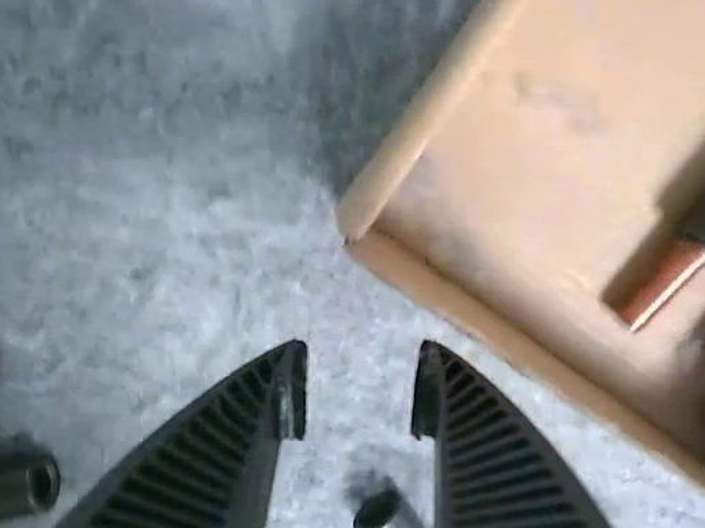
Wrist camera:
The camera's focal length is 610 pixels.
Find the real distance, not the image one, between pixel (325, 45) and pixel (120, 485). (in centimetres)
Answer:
12.7 cm
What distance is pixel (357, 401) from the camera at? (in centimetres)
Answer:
19.2 cm
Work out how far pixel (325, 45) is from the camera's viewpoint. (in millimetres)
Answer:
169 mm
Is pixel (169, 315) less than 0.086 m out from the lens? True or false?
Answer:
false
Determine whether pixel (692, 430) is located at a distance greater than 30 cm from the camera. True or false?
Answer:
false
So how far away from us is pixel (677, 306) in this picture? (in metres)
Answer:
0.185 m
